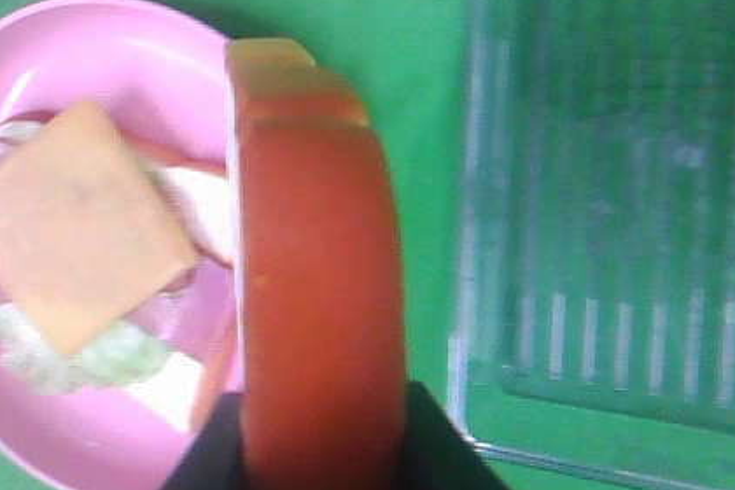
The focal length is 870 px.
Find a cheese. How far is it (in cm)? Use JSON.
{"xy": [70, 224], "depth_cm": 34.5}
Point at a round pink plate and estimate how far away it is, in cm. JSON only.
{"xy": [137, 55], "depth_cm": 35.5}
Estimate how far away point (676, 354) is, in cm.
30.3
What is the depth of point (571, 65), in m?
0.307
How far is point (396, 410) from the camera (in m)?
0.091
